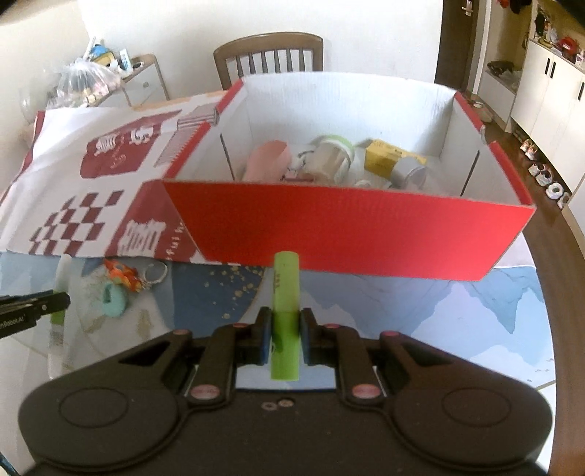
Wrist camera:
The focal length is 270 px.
> So how far away from us is the lime-green cylindrical stick near (285, 304) in this picture in centimetres?
13.2 centimeters
> So how far away from us is the spot at pixel (287, 233) in this picture in centimetres?
20.7 centimeters
> So how far away from us is the open red cardboard box near (347, 227) in this picture in centimetres?
18.7 centimeters
